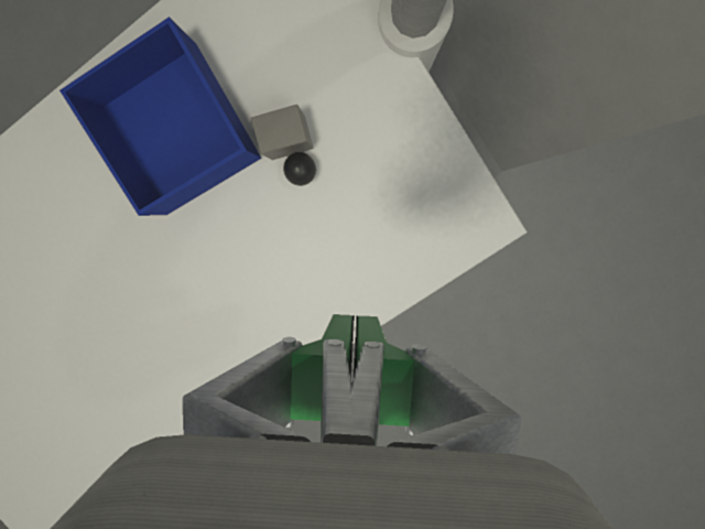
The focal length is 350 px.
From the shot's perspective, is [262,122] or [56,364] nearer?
[262,122]

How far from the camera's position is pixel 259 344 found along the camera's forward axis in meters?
0.515

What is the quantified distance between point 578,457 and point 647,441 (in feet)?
0.867

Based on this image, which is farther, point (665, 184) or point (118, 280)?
point (665, 184)

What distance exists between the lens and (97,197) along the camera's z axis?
49.0 cm

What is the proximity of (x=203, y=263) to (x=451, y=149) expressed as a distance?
37.7cm

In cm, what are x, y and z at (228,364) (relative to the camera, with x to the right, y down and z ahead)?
(-18.5, 14.9, 52.2)

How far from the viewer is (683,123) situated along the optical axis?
118.2 cm

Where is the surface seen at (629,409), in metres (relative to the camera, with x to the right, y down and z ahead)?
(1.063, 0.556, 1.344)

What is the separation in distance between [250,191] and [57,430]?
1.601 ft

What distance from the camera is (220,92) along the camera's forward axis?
0.444m

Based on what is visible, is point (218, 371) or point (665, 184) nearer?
point (218, 371)

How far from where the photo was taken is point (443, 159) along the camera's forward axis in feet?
1.530

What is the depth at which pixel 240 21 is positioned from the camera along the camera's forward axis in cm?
44.9

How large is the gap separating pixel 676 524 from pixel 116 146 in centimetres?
222.6

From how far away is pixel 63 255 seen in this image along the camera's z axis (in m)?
0.505

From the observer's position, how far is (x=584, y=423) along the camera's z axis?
1359 millimetres
